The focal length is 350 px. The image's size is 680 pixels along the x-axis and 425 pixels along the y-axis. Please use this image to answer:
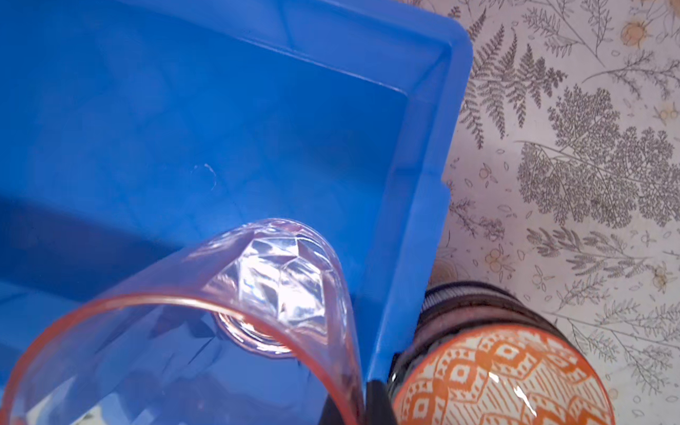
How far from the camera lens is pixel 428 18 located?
17.9 cm

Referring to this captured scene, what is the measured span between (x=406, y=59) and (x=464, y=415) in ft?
0.68

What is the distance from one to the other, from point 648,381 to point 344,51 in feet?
1.18

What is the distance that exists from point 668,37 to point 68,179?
1.602ft

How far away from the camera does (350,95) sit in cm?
27.2

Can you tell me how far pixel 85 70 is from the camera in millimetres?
273

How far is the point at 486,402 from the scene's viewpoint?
0.715 feet

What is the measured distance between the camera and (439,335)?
179 millimetres

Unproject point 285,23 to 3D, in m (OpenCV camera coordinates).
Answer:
(-0.033, -0.109, 0.217)

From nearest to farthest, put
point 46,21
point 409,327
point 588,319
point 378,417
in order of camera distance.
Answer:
point 378,417
point 409,327
point 46,21
point 588,319

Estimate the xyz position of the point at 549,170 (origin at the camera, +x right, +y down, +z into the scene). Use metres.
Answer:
(0.173, -0.032, 0.283)

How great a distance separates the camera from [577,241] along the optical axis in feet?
0.94

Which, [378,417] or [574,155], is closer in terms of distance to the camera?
[378,417]

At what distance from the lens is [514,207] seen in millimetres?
285

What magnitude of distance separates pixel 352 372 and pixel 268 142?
20.4 centimetres

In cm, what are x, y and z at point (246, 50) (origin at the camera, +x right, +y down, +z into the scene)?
(-7.0, -11.5, 27.0)

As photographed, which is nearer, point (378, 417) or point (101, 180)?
point (378, 417)

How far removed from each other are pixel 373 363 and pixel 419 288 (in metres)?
0.04

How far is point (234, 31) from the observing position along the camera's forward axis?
0.846 feet

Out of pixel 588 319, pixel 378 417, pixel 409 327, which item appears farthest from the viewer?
pixel 588 319

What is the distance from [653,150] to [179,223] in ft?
1.27

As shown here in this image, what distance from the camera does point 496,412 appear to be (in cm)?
21.7

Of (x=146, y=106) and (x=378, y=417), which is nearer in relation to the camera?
(x=378, y=417)
